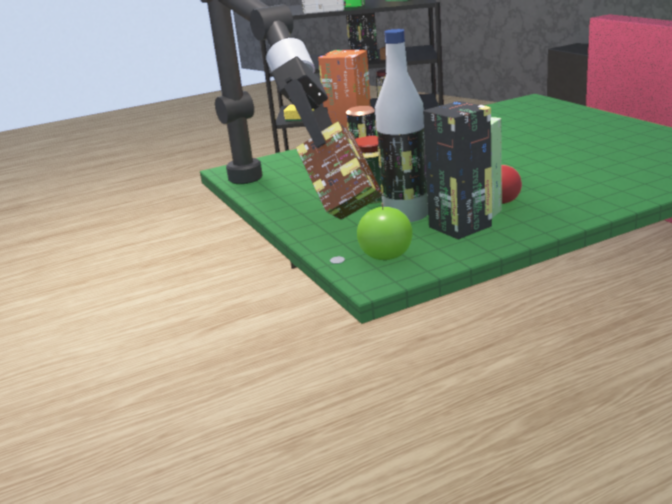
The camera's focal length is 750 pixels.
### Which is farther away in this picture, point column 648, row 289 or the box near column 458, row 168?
Point column 648, row 289.

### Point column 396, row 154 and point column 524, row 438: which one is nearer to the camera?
Point column 396, row 154.

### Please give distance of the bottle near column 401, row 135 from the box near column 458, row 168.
4.7 inches.

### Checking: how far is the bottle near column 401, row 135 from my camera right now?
45.9 inches.

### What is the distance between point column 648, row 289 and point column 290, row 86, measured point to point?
64.6 inches.

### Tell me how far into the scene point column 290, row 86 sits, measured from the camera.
46.9 inches.

